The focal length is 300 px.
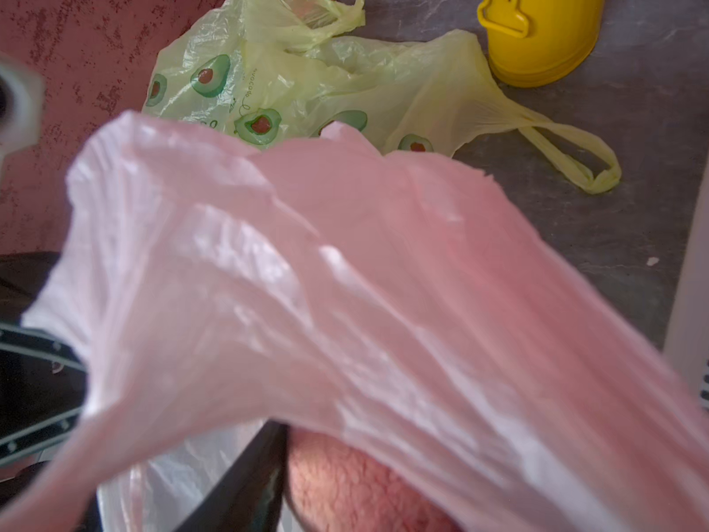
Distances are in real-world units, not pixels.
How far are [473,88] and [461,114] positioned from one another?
24mm

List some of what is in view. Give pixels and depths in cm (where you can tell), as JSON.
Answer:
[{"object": "pink film", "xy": [364, 276]}, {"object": "reddish peach", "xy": [354, 488], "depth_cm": 7.5}]

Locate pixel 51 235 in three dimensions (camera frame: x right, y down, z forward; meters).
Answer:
(-0.483, -0.046, 0.502)

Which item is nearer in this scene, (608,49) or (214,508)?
(214,508)

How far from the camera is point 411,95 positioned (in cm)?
28.9

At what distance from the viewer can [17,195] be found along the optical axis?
1.509 feet

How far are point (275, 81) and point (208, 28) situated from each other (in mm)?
179

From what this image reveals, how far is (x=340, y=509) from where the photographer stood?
0.074 metres

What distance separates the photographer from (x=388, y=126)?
29.0 centimetres

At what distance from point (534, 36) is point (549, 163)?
0.094 meters

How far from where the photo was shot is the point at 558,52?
23.7 centimetres

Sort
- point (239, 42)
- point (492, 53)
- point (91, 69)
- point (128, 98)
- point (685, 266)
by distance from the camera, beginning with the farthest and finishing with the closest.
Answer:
point (128, 98) > point (91, 69) > point (239, 42) > point (492, 53) > point (685, 266)

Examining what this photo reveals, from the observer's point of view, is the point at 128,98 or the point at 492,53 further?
the point at 128,98

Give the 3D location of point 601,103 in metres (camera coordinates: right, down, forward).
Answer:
(0.212, -0.129, 0.241)

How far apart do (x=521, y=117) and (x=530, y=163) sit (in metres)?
0.040

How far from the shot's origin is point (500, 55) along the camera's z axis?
0.850ft

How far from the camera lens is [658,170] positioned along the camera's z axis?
0.214 metres

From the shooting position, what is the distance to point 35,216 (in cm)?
48.1
